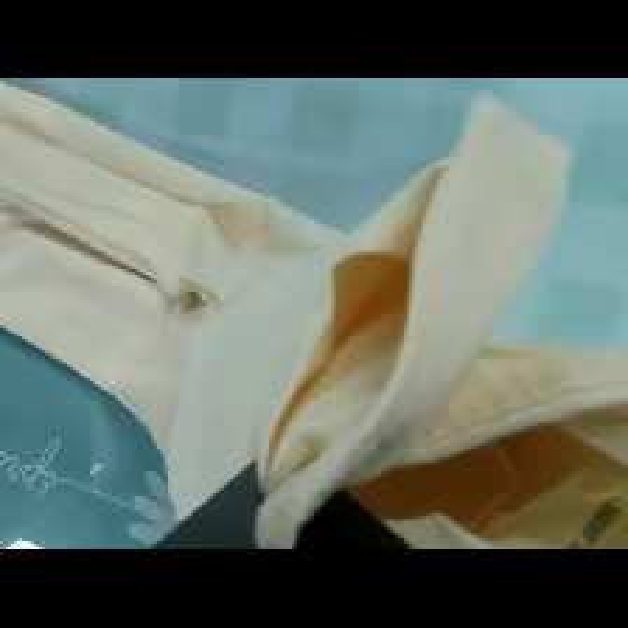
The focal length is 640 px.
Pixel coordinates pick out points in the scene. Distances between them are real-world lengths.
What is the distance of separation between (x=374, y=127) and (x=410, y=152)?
0.99 inches

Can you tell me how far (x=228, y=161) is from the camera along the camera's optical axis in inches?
15.41

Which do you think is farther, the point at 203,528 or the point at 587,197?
the point at 587,197

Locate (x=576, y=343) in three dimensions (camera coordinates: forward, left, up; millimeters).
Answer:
(329, -155, 3)

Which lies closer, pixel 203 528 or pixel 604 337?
pixel 203 528

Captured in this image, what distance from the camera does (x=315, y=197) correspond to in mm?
373

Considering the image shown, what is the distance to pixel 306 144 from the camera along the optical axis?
0.37 meters

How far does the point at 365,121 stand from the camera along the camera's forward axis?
0.36m

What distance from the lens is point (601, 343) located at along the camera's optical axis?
1.067 feet

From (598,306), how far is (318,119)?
0.18 metres

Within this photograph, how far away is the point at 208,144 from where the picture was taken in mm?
395

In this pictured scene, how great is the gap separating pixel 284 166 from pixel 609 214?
175 mm

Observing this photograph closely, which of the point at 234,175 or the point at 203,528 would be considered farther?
the point at 234,175

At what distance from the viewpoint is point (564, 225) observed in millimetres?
325

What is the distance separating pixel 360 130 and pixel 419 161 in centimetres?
3.8

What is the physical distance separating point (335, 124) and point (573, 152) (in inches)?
4.94

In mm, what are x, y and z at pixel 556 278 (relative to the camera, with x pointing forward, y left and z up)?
(330, -145, 36)

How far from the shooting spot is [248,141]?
15.17 inches

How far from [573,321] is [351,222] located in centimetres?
12.9

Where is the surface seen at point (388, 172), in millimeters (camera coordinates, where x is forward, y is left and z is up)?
(356, -64, 98)

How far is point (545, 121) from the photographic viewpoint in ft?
1.06
